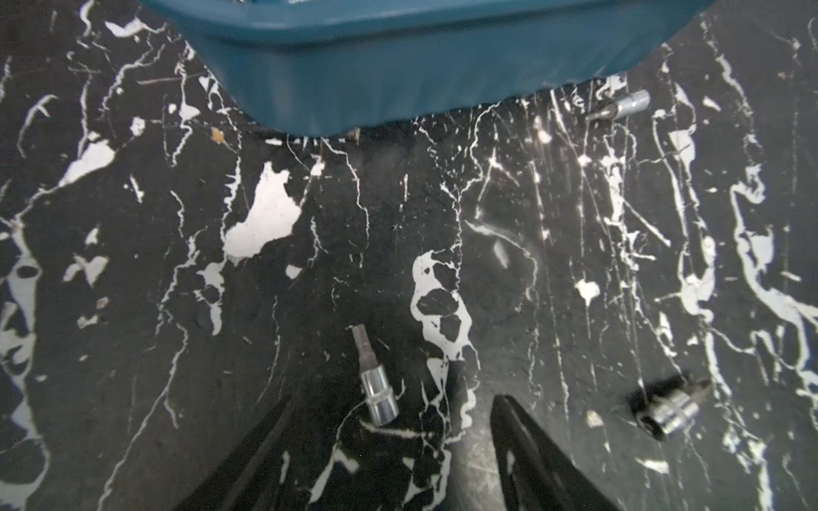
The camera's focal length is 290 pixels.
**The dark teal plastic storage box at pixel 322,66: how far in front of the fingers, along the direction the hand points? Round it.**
3 cm along the approach axis.

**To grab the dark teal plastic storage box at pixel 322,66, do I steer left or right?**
I'm going with left.

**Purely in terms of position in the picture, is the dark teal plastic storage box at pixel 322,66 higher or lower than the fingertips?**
The dark teal plastic storage box at pixel 322,66 is higher in the picture.

